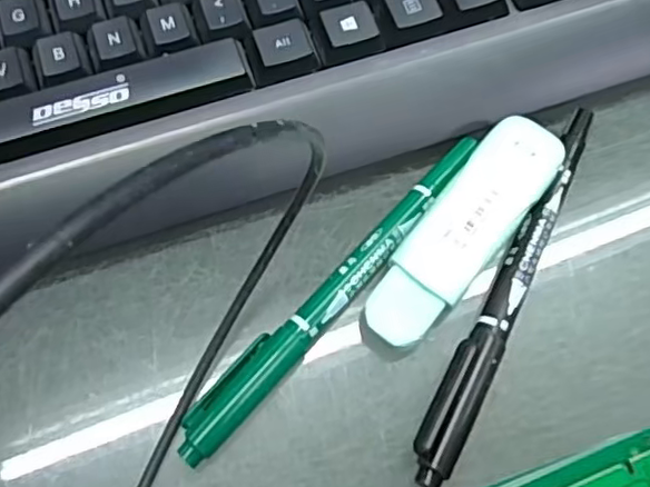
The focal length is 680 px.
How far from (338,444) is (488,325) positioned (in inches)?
2.28

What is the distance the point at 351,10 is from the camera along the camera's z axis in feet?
0.76

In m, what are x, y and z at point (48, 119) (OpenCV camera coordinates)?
(-0.089, -0.040, 0.209)

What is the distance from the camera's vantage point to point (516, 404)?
221 mm

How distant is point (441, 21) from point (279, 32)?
0.06m

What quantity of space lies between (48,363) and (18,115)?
0.259 ft

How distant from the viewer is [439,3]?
0.24 metres

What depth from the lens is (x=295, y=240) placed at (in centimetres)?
23.4

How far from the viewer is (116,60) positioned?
0.712 ft

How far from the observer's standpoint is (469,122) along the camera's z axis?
0.24 meters

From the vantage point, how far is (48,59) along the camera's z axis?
0.704 feet

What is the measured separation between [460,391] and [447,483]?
0.03 m

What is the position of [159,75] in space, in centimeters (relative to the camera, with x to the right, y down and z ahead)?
(-5.5, -5.6, 21.8)

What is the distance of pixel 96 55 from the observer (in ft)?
0.71

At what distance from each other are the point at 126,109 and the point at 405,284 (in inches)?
4.16

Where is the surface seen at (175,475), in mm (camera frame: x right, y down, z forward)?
(-45, 67, 208)

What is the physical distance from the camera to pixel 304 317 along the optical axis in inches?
8.44

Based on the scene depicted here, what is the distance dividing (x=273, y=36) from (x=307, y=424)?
0.412ft
